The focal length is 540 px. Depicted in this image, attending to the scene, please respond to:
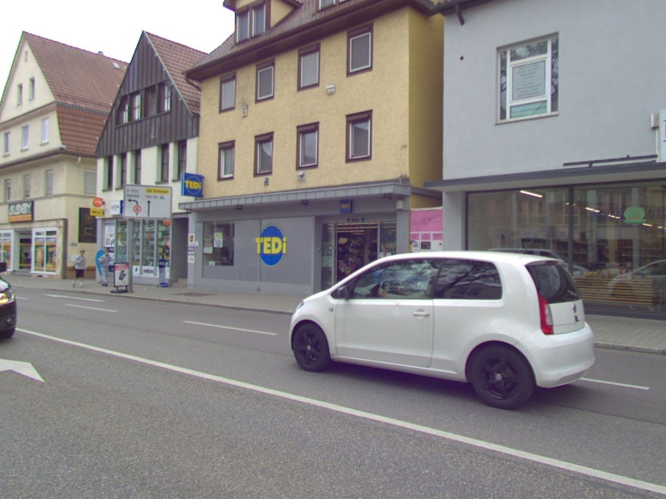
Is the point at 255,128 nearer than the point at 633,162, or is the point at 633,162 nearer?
the point at 633,162

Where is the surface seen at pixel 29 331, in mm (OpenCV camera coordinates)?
(-5519, 1441, 9861)

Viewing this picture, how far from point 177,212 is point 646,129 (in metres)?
17.7

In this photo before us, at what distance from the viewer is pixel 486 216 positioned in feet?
50.6

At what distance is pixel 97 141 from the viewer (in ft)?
106

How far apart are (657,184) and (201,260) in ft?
52.8

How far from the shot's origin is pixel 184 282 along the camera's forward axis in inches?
926

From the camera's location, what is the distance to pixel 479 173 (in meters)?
14.1

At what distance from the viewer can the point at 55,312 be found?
43.4 feet

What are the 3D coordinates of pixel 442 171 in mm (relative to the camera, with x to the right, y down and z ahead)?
(2994, -2069, 14760)

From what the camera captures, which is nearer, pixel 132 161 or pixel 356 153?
pixel 356 153

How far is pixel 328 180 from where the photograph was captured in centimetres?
1769

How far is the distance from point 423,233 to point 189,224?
12.9 m

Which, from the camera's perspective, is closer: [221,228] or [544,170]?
[544,170]

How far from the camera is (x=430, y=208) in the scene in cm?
1510

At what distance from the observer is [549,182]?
13.0 metres

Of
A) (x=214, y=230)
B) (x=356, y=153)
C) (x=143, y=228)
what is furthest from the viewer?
(x=143, y=228)

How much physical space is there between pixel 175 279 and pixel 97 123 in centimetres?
1460

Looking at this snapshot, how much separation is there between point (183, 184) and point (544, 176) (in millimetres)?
14289

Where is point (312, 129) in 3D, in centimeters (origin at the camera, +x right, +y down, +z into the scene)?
(-71, -393, 1819)

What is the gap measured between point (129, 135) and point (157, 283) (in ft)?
24.0

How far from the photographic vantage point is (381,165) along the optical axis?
1628 cm

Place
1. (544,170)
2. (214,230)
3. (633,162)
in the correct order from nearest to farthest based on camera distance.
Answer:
1. (633,162)
2. (544,170)
3. (214,230)
